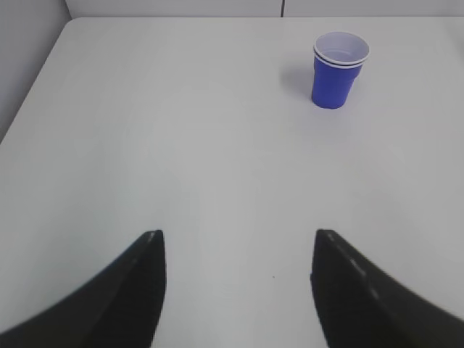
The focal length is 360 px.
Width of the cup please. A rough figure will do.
Measured across, the cup comes to 2 in.

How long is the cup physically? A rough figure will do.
A ruler laid along the cup would read about 4 in.

